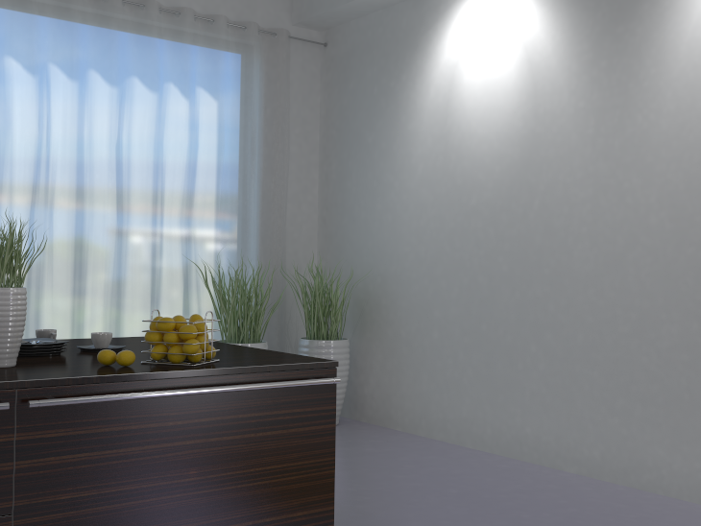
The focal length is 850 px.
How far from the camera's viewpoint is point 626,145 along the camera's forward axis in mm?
4792

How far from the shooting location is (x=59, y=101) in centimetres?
580

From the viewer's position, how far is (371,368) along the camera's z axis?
658 centimetres

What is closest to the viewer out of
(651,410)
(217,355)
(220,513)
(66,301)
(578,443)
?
(220,513)

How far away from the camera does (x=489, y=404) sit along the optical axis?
220 inches

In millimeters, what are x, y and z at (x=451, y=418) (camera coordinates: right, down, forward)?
(696, 1071, 5867)

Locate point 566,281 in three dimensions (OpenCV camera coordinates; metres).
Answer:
(1.29, 0.11, 5.11)

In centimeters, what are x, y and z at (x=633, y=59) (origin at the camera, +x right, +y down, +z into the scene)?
(159, -114, 477)

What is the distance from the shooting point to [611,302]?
4859 mm

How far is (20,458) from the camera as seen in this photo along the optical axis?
2.33 m

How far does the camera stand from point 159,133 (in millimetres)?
6254

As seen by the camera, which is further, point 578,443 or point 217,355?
point 578,443

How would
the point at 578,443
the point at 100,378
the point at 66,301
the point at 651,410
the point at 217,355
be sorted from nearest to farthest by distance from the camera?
the point at 100,378 < the point at 217,355 < the point at 651,410 < the point at 578,443 < the point at 66,301

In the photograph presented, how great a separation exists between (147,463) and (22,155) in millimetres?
3716

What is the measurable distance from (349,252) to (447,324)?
4.12ft

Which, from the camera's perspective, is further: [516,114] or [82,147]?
[82,147]

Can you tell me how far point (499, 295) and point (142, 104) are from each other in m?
2.90

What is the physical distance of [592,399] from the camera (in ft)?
16.2

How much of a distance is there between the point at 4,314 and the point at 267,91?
14.9 feet

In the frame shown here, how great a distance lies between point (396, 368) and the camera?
6.35 meters

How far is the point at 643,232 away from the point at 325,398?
2522 mm

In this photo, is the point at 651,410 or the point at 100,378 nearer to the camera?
the point at 100,378

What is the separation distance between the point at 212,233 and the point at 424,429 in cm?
215
